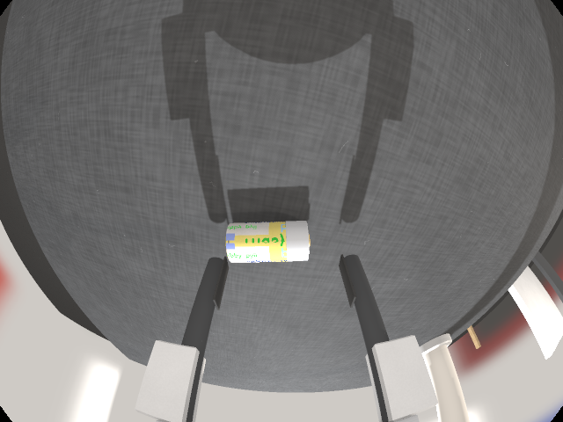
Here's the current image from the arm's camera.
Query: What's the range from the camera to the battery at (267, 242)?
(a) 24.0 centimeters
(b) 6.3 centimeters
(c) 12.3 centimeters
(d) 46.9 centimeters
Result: c
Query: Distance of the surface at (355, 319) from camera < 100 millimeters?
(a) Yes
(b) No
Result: b
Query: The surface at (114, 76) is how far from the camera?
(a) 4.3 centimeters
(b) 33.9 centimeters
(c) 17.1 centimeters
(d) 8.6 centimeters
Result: d
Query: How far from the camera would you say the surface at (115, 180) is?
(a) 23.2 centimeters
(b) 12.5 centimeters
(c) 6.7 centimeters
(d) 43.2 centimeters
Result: b
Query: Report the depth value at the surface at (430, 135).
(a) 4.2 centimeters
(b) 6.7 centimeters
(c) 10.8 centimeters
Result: c
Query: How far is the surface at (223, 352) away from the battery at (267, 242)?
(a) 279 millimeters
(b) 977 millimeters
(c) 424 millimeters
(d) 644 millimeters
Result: a
